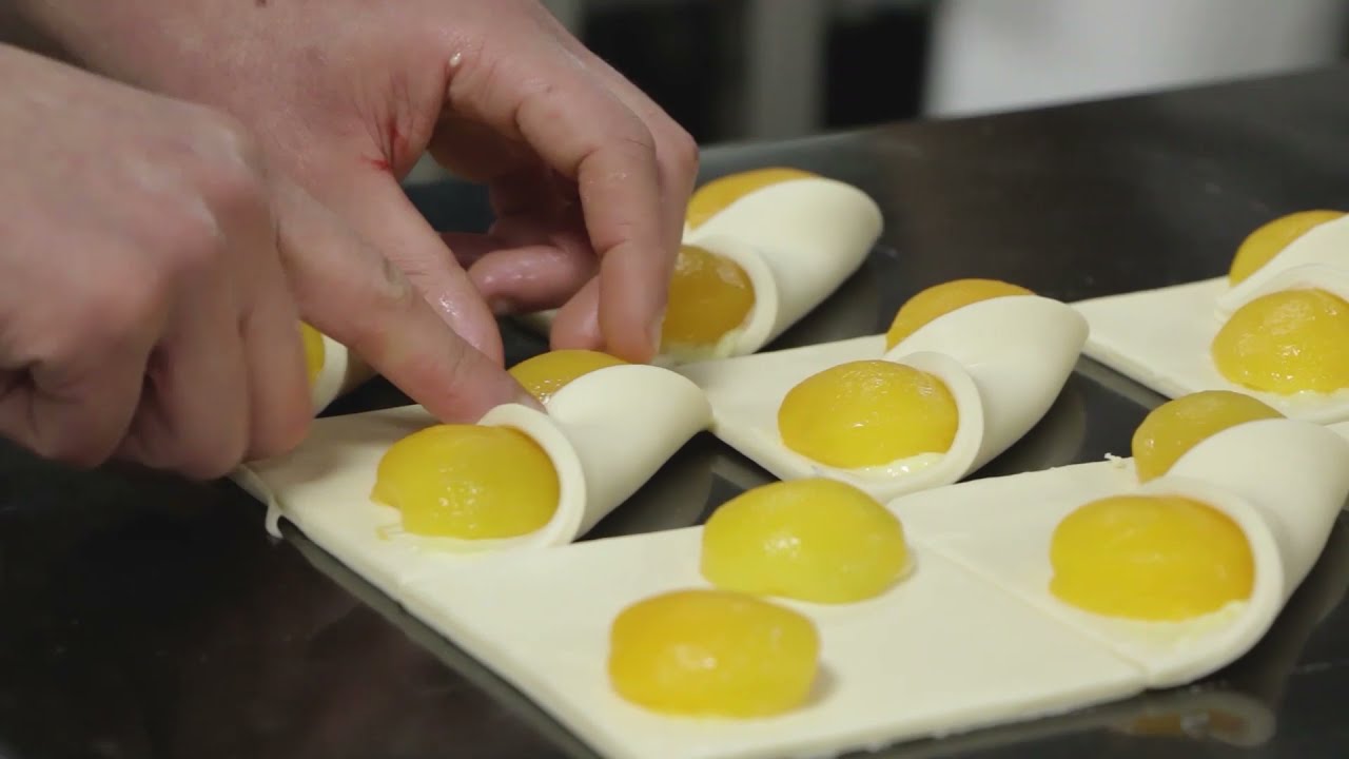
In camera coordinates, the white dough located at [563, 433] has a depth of 0.63 m.
